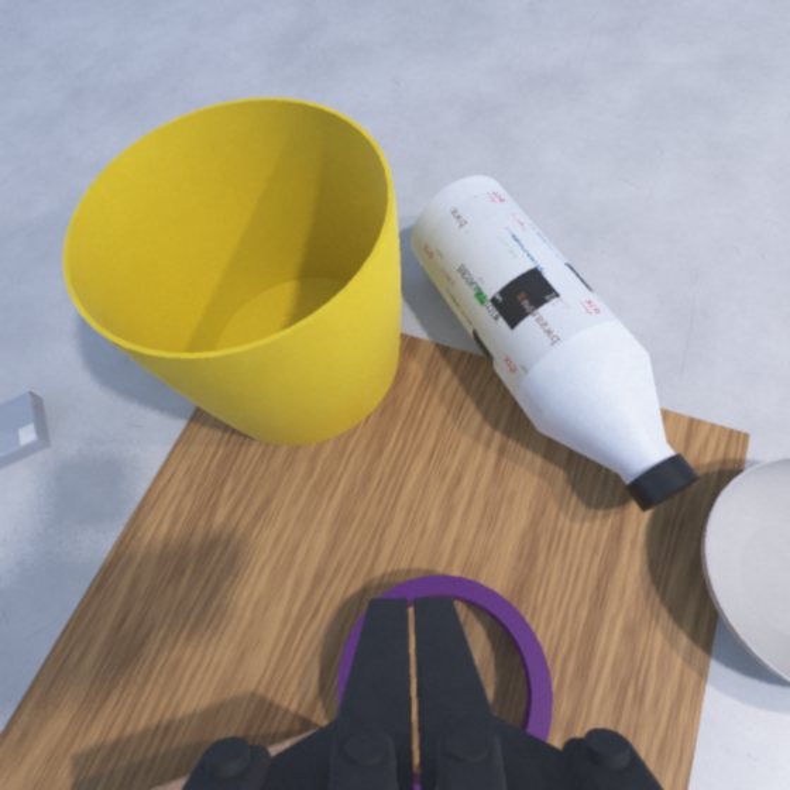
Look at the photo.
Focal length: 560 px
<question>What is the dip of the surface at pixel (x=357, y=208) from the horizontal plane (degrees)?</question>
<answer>85 degrees</answer>
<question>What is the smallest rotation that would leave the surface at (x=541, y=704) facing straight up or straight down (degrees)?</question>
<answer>0 degrees</answer>
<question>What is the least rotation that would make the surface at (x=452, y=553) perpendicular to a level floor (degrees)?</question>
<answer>90 degrees</answer>
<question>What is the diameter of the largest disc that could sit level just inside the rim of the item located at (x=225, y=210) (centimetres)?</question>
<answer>14.3cm</answer>
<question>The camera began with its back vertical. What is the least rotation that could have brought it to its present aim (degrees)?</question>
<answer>63 degrees</answer>
